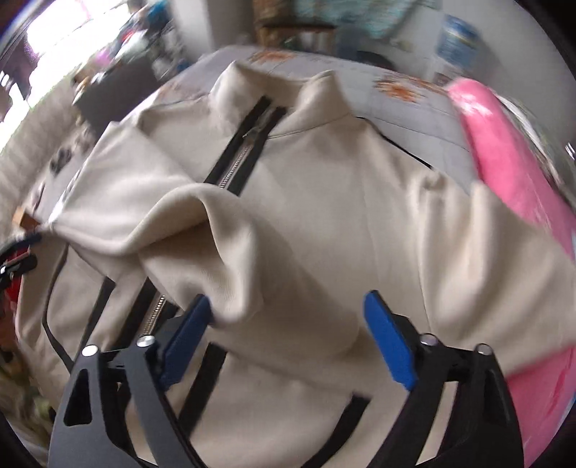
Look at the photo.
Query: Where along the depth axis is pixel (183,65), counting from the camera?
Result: ~114.3 centimetres
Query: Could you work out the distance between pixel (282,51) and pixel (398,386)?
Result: ~62.1 centimetres
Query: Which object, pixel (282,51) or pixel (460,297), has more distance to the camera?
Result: pixel (282,51)
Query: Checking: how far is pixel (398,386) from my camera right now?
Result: ~11.8 centimetres
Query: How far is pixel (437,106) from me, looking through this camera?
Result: ~28.3 centimetres
